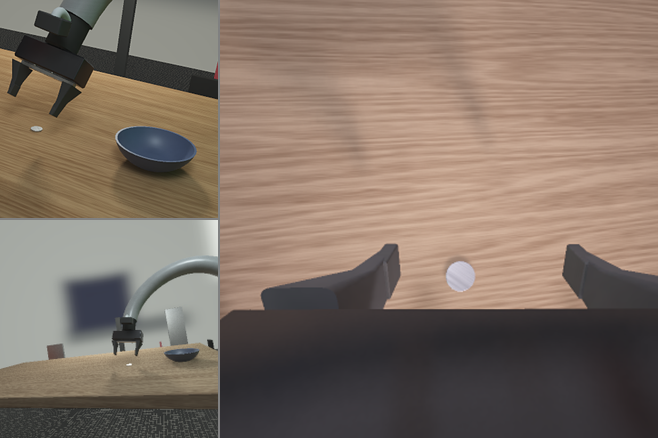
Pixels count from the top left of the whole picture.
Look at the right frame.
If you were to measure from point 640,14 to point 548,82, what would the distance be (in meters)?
0.125

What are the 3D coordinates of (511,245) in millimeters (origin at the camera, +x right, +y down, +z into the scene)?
(50, 18, 156)

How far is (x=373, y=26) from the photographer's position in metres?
0.185

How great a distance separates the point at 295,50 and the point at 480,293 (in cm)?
20.9

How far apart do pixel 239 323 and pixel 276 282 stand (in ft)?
0.376

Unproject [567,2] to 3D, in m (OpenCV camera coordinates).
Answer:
(0.113, -0.189, 0.196)

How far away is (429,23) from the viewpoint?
187mm

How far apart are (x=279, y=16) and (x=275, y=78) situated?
50 mm

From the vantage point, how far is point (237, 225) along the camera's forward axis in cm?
15.7

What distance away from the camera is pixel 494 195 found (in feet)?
0.533

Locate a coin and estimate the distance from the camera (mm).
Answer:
(460, 276), 150 mm

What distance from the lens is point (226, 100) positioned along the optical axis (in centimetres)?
17.1

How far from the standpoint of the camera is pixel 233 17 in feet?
0.601

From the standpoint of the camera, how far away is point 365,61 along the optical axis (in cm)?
18.0

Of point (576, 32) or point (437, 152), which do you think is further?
point (576, 32)

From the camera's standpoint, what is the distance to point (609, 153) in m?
0.170
